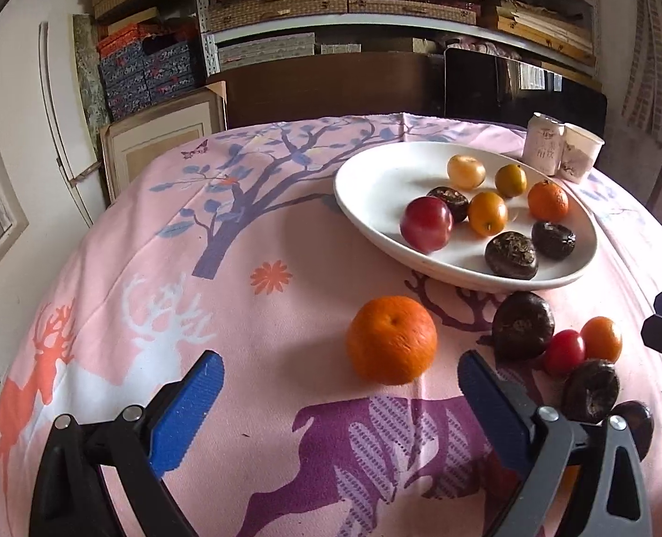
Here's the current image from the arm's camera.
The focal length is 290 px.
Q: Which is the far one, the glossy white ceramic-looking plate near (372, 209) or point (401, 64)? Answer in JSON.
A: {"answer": "point (401, 64)"}
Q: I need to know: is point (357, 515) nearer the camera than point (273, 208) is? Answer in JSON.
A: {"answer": true}
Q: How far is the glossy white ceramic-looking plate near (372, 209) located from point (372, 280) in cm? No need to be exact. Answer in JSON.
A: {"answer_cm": 8}
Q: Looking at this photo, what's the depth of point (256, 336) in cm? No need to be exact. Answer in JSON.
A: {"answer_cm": 18}
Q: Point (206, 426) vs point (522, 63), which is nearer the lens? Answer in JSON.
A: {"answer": "point (206, 426)"}
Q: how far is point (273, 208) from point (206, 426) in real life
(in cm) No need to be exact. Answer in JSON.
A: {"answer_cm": 21}
